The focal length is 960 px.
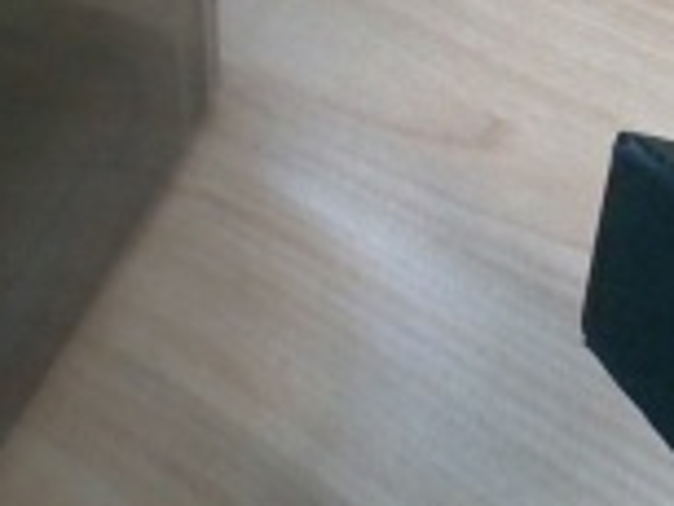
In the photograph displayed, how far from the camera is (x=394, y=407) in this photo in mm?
161

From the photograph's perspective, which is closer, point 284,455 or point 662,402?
point 662,402

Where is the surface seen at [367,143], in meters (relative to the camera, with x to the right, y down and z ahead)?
(0.005, -0.021, 0.186)

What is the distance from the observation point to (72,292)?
0.557 feet

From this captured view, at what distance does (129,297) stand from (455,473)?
0.061 meters

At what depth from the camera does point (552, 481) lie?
155 millimetres

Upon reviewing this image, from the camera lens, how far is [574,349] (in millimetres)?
166

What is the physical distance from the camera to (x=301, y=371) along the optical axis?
0.536ft

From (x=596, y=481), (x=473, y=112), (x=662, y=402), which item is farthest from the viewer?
(x=473, y=112)

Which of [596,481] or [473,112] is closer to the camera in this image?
[596,481]

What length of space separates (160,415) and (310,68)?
0.077 meters

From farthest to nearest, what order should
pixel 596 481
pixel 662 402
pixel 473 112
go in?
pixel 473 112 > pixel 596 481 > pixel 662 402

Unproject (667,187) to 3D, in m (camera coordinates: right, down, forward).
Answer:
(0.030, -0.006, 0.095)

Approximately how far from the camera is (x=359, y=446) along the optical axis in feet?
0.516

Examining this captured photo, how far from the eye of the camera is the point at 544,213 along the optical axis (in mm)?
178

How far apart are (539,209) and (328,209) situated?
0.122 ft

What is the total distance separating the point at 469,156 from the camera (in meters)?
0.184

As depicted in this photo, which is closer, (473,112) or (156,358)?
(156,358)

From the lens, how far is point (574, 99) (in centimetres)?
19.1

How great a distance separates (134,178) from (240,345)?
41 mm

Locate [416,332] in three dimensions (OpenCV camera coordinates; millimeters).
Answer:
(12, 13, 167)
